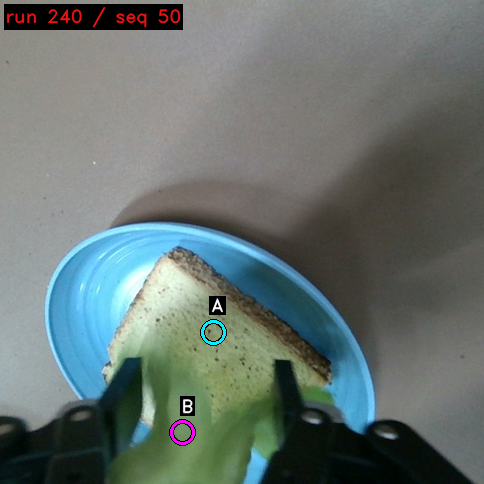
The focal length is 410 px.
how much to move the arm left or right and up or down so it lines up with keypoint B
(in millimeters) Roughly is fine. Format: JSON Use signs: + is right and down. {"right_mm": -10, "down_mm": 14}
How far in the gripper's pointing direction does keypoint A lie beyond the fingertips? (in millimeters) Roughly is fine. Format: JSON {"estimate_mm": 49}
